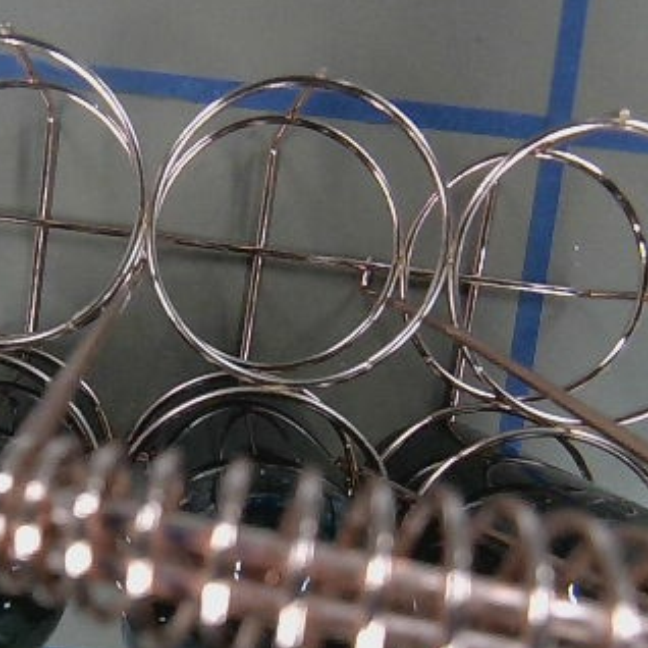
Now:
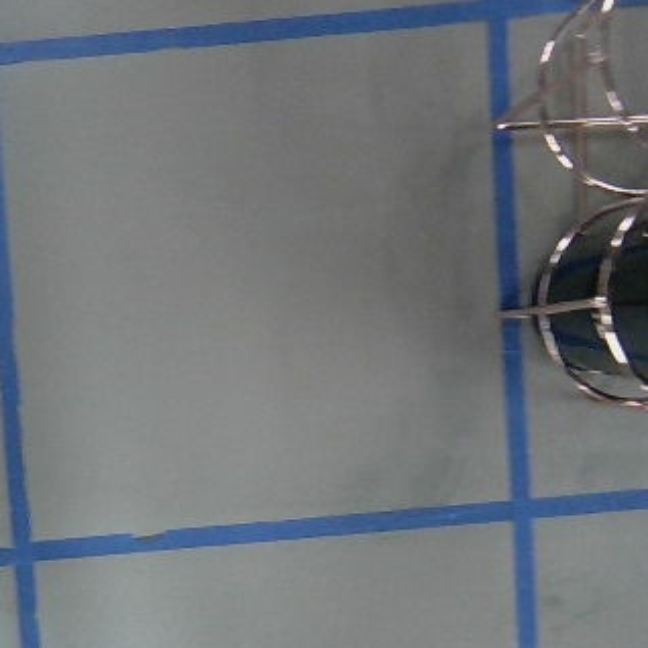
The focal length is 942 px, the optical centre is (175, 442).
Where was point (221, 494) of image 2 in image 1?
out of view
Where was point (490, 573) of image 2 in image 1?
out of view
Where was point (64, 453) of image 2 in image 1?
out of view
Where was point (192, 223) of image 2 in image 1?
out of view
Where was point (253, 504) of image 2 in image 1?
out of view
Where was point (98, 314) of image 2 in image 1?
out of view
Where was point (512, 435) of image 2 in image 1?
out of view
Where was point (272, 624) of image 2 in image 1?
out of view
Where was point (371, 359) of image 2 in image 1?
out of view
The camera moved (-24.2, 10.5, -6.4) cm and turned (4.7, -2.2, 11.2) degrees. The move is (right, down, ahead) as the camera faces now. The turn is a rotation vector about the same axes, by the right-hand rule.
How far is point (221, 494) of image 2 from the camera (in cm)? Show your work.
In image 1: out of view, so can't triangulate
Depth ≈ 46.0 cm
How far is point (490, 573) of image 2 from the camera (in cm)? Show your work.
In image 1: out of view, so can't triangulate
Depth ≈ 46.1 cm
